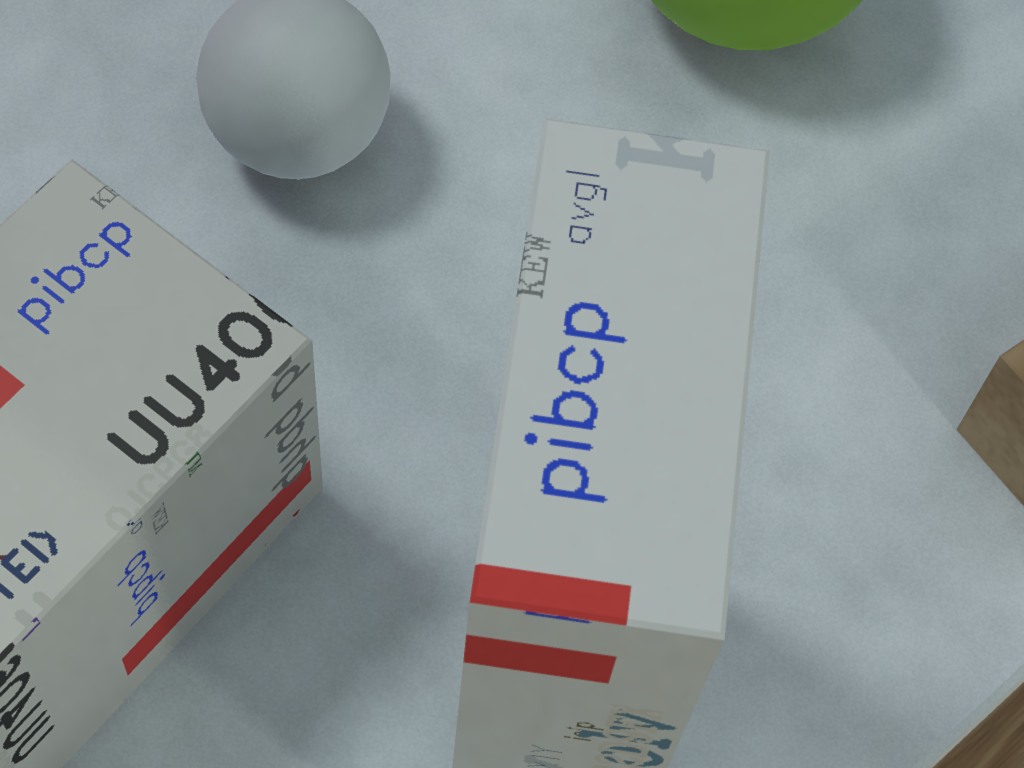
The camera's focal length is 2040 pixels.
Euclidean the ball near (293,84)–the spot at (725,361) (m) = 0.204
3D dist the spot at (734,560) to the spot at (518,523) (m) = 0.194
depth diff the spot at (375,313) - the spot at (518,523) (m) = 0.210
the spot at (763,29) to the spot at (725,361) depth separation (m) = 0.204
